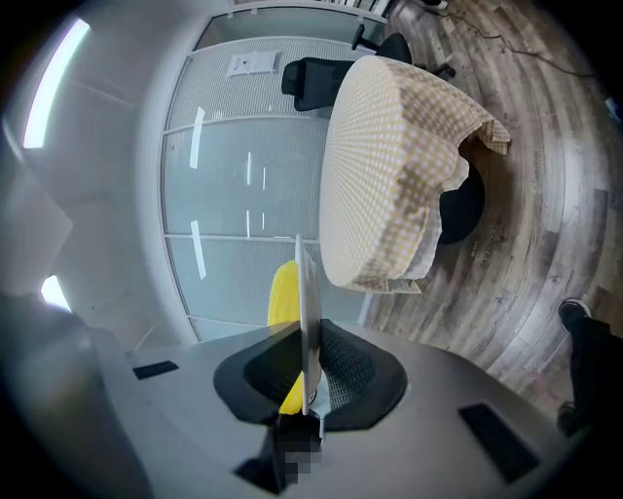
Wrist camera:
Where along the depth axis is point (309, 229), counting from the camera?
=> 1301 millimetres
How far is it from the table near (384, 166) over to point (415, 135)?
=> 80 millimetres
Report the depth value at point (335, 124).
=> 623 millimetres
